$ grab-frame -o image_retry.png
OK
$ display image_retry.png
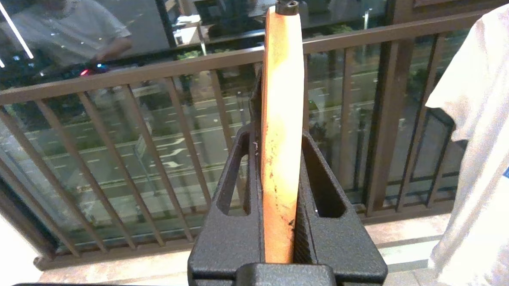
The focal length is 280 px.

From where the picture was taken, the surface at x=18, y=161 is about 91.9 cm away.
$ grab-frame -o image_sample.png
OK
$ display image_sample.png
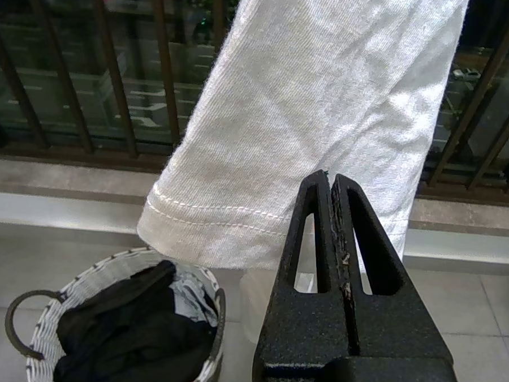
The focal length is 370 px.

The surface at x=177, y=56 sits 89.7 cm from the camera.
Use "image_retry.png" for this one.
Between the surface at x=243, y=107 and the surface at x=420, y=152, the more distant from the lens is the surface at x=420, y=152.
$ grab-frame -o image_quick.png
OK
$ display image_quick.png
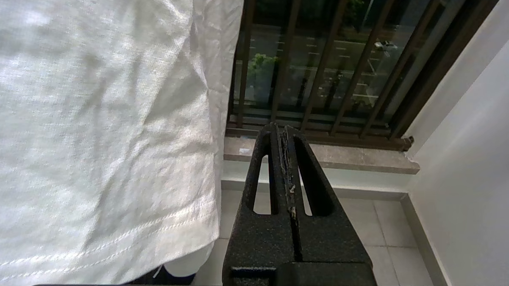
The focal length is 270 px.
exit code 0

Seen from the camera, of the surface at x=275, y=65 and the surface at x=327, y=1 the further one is the surface at x=275, y=65.
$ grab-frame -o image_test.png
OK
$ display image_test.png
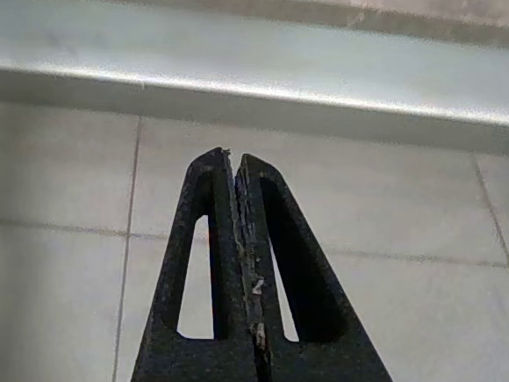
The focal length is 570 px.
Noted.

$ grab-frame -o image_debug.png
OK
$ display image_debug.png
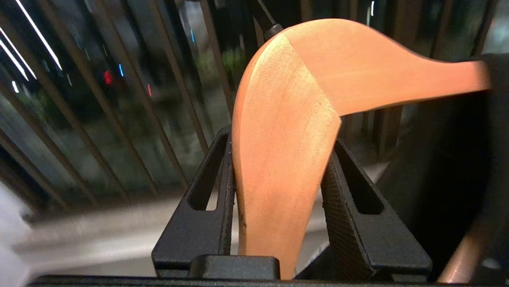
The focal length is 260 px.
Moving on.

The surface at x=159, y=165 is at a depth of 97.4 cm.
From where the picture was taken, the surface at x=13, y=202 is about 101.7 cm away.
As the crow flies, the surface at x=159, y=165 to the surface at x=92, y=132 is 24.8 cm.
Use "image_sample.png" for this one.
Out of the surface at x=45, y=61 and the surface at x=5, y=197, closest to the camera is the surface at x=45, y=61.
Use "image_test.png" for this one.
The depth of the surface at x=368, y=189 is 94.3 cm.
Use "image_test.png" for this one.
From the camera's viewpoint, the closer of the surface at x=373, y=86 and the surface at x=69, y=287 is the surface at x=69, y=287.
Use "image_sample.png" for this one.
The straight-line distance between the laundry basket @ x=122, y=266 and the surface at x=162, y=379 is 29.1 cm.
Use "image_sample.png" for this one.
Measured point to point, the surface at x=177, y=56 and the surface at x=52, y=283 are 79.1 cm apart.
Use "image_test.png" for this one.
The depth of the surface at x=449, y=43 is 87.0 cm.
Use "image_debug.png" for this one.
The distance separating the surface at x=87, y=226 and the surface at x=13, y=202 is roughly 29.4 cm.
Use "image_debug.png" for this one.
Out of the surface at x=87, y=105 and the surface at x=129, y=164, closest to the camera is the surface at x=87, y=105.
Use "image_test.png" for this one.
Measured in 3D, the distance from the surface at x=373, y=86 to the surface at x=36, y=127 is 54.5 cm.
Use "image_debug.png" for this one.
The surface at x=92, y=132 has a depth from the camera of 86.7 cm.
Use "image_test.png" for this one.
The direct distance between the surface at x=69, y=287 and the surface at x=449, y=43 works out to 64.9 cm.
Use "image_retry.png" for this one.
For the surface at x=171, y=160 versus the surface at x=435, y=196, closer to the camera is the surface at x=171, y=160.
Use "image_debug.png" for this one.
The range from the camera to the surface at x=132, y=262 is 114.0 cm.
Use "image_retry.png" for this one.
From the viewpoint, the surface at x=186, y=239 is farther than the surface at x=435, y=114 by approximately 25.8 cm.
